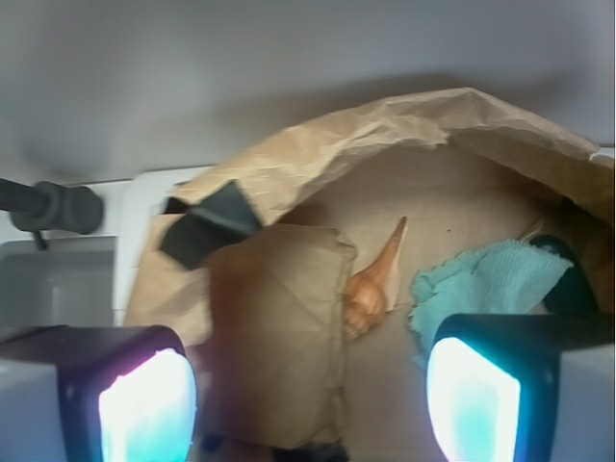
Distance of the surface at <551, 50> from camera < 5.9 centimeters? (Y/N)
N
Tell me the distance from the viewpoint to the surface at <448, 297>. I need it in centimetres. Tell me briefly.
That's 19.4 centimeters.
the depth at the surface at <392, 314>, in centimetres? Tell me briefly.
Approximately 21.0 centimeters.
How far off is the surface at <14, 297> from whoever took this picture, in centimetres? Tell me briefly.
Looks like 29.6 centimeters.
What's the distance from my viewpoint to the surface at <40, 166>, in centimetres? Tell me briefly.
I'd estimate 23.1 centimeters.
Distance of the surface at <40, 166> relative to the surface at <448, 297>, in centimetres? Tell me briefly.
I get 30.7 centimeters.
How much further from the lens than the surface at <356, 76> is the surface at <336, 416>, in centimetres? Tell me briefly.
It's 6.3 centimeters farther away.
